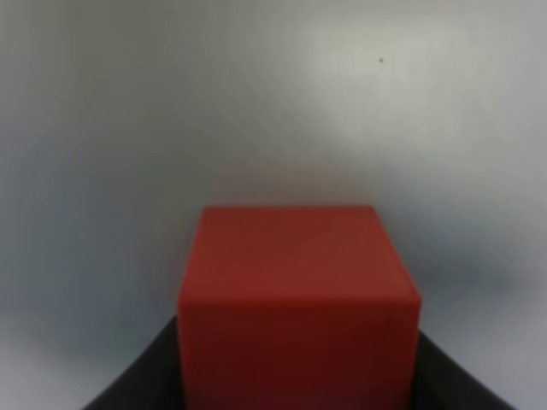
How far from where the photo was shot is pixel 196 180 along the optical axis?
0.121 m

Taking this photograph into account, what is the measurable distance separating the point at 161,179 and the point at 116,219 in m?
0.015

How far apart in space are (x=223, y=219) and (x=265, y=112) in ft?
0.083

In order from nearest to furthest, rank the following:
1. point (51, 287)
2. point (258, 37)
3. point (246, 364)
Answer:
point (246, 364) < point (258, 37) < point (51, 287)

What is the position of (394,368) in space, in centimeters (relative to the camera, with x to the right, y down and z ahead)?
(2.0, 2.8, 9.1)

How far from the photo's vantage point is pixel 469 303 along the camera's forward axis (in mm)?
135

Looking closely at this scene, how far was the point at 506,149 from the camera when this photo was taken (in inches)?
4.68

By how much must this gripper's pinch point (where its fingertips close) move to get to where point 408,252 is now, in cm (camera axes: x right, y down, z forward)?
(2.9, -1.9, 0.5)

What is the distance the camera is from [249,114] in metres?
0.115

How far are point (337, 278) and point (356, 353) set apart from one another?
13mm

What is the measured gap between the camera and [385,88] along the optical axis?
113 mm

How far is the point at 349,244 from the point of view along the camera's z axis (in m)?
0.103

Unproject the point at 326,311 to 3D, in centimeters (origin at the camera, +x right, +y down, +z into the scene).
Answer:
(0.8, 1.7, 8.6)

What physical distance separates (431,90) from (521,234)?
0.144 feet

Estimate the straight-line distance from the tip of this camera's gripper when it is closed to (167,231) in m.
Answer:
0.039

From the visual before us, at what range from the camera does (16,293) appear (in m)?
0.132

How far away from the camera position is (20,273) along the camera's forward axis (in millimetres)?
130

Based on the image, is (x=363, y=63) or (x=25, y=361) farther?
(x=25, y=361)

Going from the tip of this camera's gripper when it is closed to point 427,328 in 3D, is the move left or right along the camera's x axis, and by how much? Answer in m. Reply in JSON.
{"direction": "right", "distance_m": 0.036}

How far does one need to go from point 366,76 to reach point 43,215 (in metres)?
0.081

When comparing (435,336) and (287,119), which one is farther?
(435,336)

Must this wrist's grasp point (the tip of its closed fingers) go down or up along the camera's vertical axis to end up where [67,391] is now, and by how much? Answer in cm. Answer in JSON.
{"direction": "down", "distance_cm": 2.1}

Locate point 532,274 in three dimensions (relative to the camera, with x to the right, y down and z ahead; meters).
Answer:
(0.064, 0.017, 0.132)

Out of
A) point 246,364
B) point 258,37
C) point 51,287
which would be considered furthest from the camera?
point 51,287

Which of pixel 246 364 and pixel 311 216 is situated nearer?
pixel 246 364

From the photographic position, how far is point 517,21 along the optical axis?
0.108m
